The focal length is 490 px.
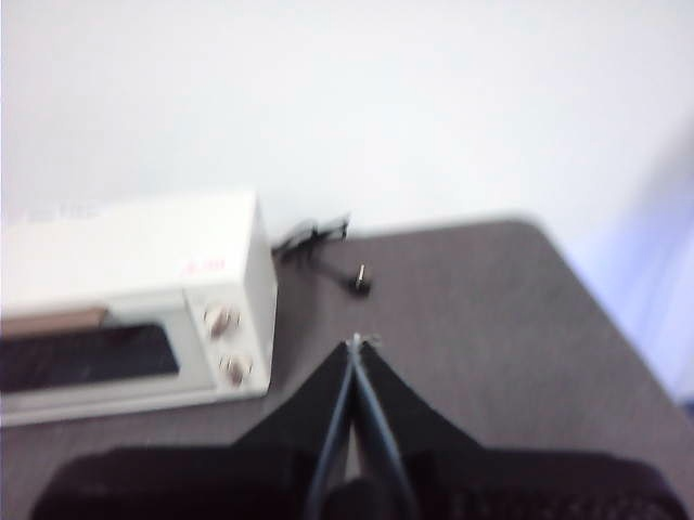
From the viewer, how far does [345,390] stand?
4.13 inches

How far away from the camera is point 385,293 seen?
79.5 cm

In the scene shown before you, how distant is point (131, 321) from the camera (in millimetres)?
533

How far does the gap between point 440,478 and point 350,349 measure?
69 mm

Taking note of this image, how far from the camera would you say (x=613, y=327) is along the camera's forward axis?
701 millimetres

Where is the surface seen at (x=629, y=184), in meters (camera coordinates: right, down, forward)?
(0.515, -0.139, 0.925)

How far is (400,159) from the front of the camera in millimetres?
856

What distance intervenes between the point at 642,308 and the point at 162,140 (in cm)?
104.2

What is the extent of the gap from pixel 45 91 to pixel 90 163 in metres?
0.12

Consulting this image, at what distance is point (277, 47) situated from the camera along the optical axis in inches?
28.55

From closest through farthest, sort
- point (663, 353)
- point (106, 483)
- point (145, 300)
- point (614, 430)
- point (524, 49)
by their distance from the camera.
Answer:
point (106, 483), point (145, 300), point (614, 430), point (524, 49), point (663, 353)

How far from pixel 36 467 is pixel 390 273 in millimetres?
554

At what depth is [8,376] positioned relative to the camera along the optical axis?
1.882ft

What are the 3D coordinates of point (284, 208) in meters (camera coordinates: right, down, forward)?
(-0.129, -0.091, 0.884)

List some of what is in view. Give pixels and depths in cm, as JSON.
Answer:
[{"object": "oven", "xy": [130, 250], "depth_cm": 56.8}]

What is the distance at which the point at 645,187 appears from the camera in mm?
932

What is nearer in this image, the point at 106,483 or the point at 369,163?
the point at 106,483

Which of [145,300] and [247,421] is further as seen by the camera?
[247,421]
